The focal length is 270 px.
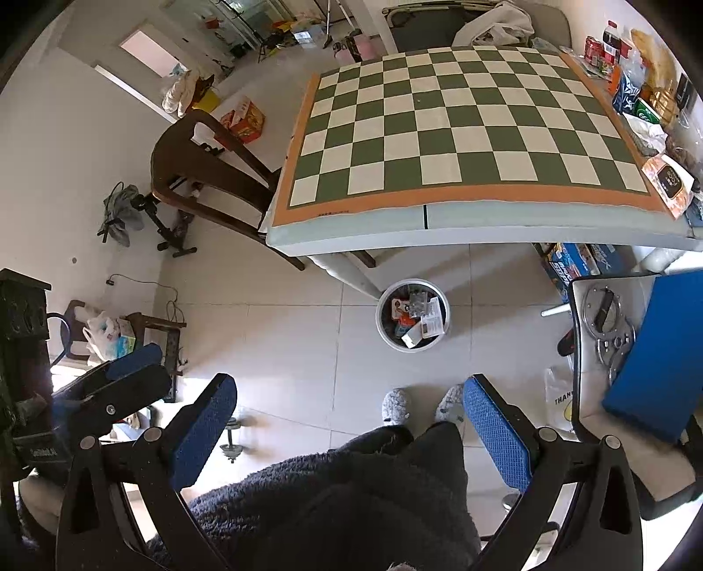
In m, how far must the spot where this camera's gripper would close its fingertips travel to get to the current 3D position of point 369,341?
1.095

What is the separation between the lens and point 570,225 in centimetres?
34.7

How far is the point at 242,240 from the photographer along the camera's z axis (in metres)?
1.686

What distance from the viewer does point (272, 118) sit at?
1.970 m

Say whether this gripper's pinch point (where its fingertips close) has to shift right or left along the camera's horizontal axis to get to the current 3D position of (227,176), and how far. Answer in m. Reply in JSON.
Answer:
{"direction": "left", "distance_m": 0.475}

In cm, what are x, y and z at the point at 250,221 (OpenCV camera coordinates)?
(-68.7, -55.1, 174.9)

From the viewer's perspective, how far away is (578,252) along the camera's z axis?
64.3 centimetres

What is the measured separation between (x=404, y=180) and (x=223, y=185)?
0.751 m

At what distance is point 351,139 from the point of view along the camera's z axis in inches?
22.03

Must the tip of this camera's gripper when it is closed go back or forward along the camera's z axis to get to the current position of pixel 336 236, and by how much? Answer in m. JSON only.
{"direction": "forward", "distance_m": 0.390}

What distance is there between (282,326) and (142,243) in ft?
5.190

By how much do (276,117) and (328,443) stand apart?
251.0cm

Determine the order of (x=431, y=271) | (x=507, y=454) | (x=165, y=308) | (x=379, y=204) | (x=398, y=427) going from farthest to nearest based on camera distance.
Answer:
(x=165, y=308) > (x=431, y=271) > (x=398, y=427) > (x=379, y=204) > (x=507, y=454)

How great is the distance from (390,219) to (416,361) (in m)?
0.779

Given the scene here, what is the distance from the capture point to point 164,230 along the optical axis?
68.80 inches

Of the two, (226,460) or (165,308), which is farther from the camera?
(165,308)

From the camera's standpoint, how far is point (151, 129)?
1.634 m

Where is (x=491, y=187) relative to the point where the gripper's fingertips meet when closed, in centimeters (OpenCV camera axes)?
(25.4, -23.9, 27.8)

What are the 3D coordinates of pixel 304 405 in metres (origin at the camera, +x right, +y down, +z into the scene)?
(-0.220, 0.522, 1.260)

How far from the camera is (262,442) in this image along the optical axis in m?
1.300

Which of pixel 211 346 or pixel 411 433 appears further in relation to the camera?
pixel 211 346

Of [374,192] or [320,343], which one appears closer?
[374,192]

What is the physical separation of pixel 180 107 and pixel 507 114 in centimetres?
381.6

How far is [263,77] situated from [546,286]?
3625 mm

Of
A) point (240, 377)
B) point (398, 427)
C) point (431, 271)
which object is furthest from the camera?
point (240, 377)

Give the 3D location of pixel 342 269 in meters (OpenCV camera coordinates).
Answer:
(-0.019, -0.091, 0.811)

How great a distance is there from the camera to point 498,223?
1.316 feet
